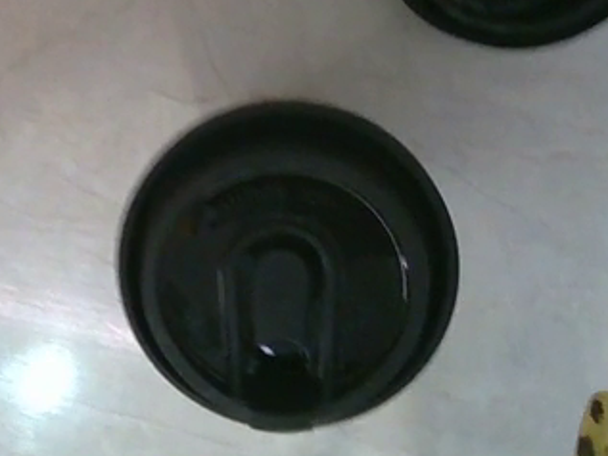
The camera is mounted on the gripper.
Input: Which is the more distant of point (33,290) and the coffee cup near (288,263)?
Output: point (33,290)
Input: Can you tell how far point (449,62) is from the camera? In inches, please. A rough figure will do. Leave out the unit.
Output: 12
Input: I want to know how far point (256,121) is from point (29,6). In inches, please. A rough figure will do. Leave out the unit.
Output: 6
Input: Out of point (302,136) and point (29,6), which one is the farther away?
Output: point (29,6)
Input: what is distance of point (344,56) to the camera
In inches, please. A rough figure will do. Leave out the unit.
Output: 12
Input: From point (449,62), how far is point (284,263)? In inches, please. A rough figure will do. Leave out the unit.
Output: 6
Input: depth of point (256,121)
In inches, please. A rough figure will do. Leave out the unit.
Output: 7
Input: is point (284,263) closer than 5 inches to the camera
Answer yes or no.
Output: No
